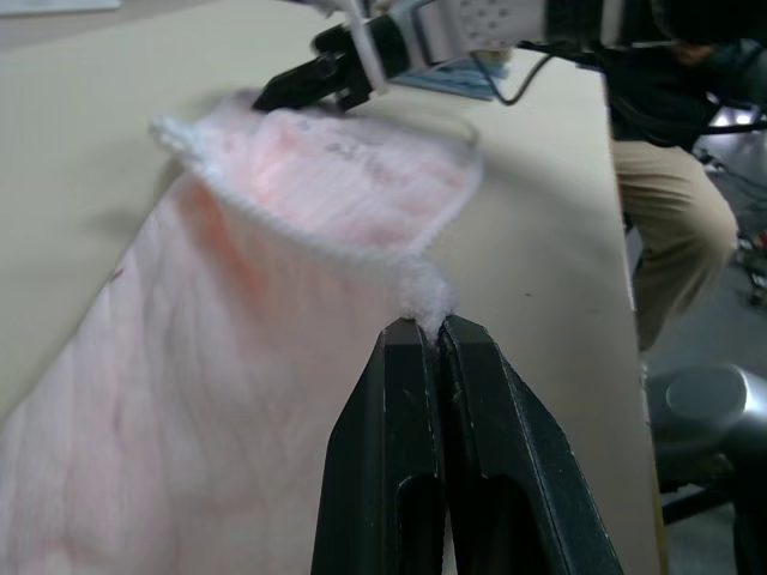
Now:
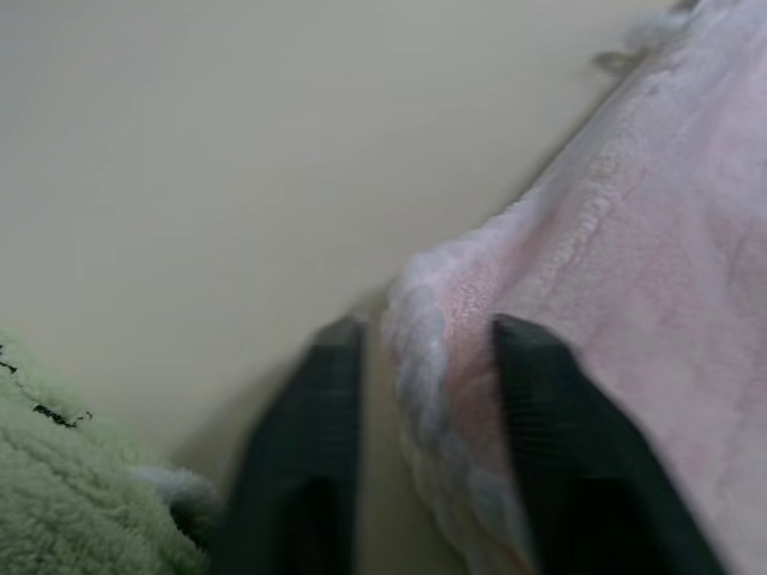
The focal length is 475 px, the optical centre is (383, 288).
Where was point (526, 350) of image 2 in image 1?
on the gripper
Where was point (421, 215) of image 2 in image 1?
out of view
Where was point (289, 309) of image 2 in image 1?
out of view
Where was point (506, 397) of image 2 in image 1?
on the gripper
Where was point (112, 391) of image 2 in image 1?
out of view
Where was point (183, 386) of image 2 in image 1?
out of view
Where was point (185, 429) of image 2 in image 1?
out of view
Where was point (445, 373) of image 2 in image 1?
out of view
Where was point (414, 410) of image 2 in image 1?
out of view
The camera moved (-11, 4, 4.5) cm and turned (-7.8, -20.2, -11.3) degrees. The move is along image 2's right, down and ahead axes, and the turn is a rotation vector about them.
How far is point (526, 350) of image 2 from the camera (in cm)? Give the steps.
In image 1: it moves with the camera, so can't triangulate
Depth by eye: about 8.0 cm
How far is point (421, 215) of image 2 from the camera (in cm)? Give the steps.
In image 1: out of view, so can't triangulate
Depth by eye: about 14.0 cm
